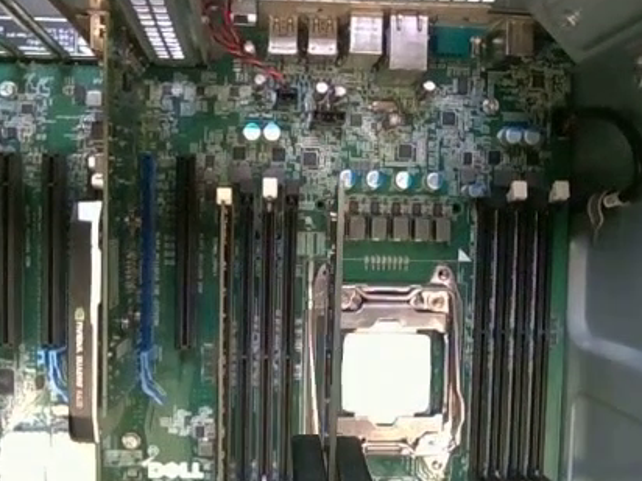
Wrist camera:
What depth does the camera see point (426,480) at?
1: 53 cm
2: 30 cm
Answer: 2
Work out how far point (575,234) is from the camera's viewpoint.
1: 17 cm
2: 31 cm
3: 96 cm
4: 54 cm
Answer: 2
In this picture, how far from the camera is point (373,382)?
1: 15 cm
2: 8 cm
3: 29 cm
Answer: 3
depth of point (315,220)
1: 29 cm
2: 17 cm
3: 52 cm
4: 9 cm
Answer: 1
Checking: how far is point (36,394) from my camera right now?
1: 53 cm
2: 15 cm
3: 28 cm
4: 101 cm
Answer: 3
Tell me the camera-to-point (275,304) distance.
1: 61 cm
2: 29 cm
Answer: 2
